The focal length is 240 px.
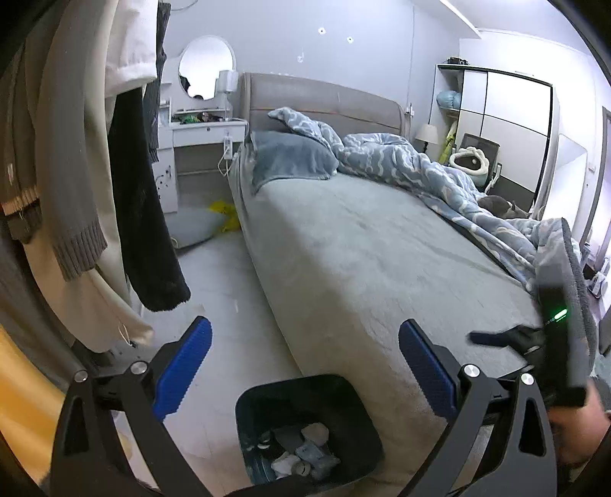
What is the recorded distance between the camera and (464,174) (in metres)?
1.316

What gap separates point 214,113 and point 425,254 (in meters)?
1.639

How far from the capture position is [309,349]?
52.1 centimetres

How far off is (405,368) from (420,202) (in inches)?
31.95

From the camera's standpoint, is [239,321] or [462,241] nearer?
[462,241]

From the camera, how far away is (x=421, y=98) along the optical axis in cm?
200.2

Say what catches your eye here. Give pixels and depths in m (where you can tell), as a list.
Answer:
- large bed [382,260]: 0.471 m
- rack [76,191]
- white dresser [202,135]: 1.261 m
- blue duvet [439,172]: 0.818 m
- dark teal trash bin [359,424]: 0.347 m

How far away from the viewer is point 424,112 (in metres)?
2.103

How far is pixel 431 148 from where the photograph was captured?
90.63 inches

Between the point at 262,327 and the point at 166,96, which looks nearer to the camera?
the point at 262,327

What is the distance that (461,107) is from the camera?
177.7cm

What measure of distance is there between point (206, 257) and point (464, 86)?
299.8 centimetres

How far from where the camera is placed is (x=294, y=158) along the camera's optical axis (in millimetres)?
1023

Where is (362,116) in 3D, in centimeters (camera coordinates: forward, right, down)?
(173.9, 50.9, -117.6)

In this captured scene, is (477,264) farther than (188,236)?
No

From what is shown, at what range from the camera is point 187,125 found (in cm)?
118.0

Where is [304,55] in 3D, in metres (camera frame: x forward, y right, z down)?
(1.436, 0.011, -1.641)

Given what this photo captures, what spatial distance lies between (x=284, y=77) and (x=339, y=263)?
1.685m
